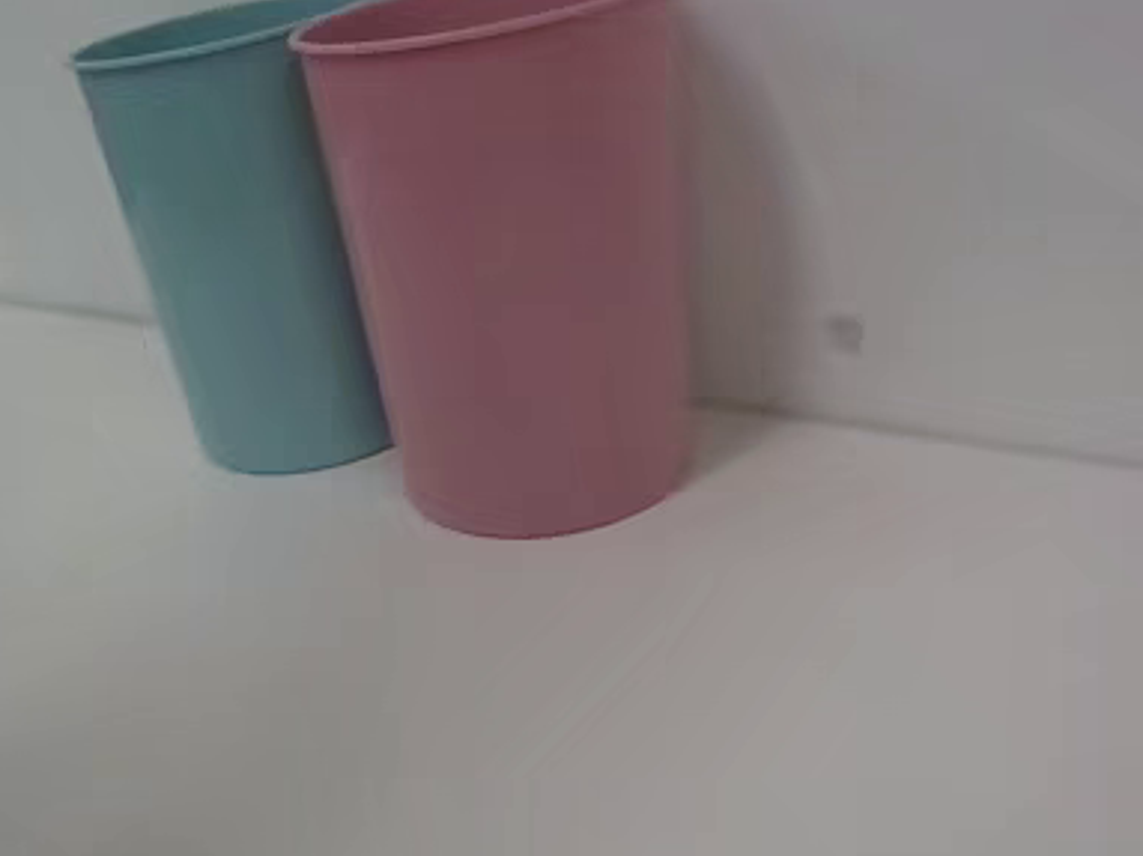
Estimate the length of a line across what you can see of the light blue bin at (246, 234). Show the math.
Real size ≈ 26.5 cm
Edge pixels: (219, 9), (239, 473)
Size in the image = sqrt((239 - 219)^2 + (473 - 9)^2) = 464 px
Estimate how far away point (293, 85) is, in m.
0.54
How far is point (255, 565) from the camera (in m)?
0.57
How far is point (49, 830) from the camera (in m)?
0.44
